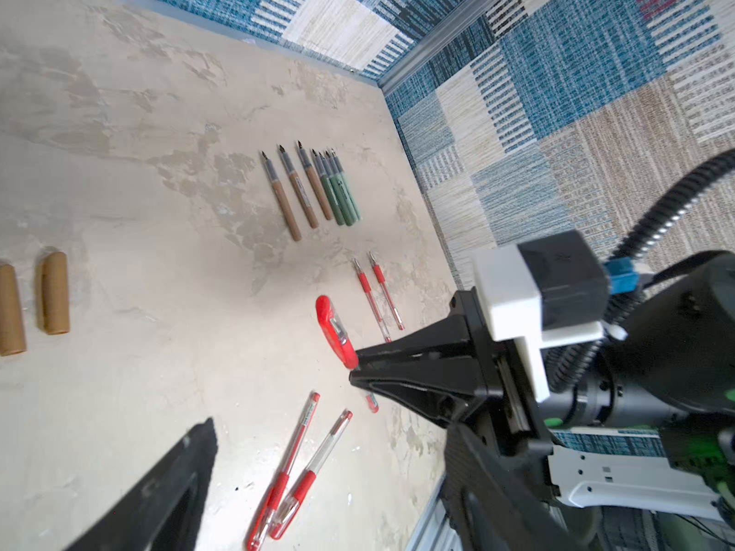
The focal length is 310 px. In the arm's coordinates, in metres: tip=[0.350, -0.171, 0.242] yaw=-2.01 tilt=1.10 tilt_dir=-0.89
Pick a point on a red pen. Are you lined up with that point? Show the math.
Red pen: at (275, 492)
Going straight down, the gripper lands at: (137, 438)
Gap right in the picture ≈ 0.132 m
Gap up in the picture ≈ -0.045 m
Picture right, in the arm's axes = (cos(yaw), sin(yaw)) = (cos(-2.01), sin(-2.01)) = (-0.425, -0.905)
Picture up, in the arm's axes = (-sin(yaw), cos(yaw)) = (0.905, -0.425)
Move = gap right · picture right + gap up · picture up = 0.132 · (-0.425, -0.905) + (-0.045) · (0.905, -0.425) = (-0.097, -0.100) m
New position = tip + move = (0.350, -0.171) + (-0.097, -0.100) = (0.253, -0.271) m
Length of the move = √((-0.097)² + (-0.100)²) = 0.139 m
Lined up (within 0.02 m)? 0.139 ≥ 0.02, so no
